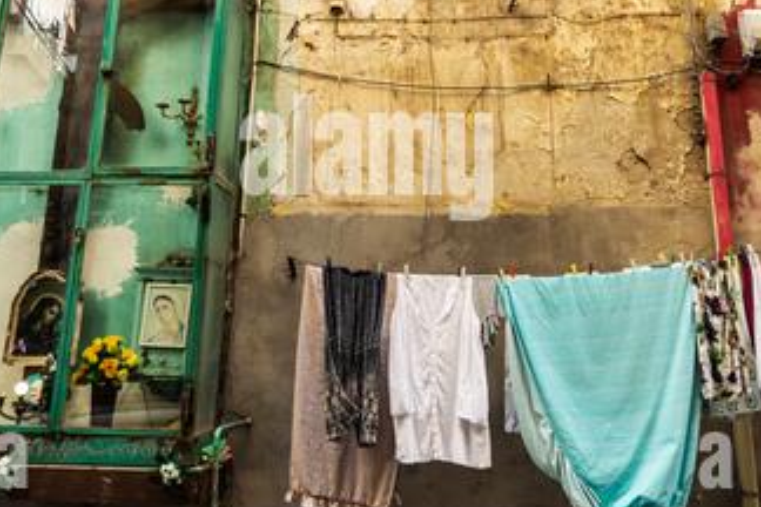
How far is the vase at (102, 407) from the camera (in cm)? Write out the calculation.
Edges: (105, 382), (103, 427)
Real span ≈ 35.1 cm
Span in pixels = √((105 - 103)² + (427 - 382)²) = 45 px
Focal length ≈ 730 px
Distance = focal length · real span / span in pixels = 730 · 35.1 / 45 = 569.4 cm
